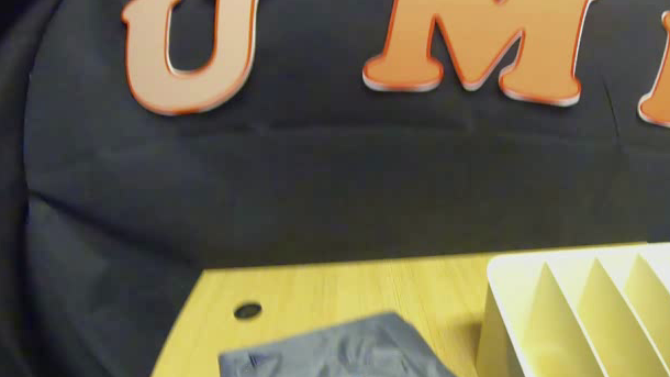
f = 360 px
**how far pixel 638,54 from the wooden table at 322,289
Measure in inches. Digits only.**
32.2

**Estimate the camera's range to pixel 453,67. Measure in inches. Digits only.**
20.4

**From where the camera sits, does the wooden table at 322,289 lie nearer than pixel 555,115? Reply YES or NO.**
NO

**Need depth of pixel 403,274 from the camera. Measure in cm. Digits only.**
68.8

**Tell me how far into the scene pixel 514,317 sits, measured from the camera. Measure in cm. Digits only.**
42.3

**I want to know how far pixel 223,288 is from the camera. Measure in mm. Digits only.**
732

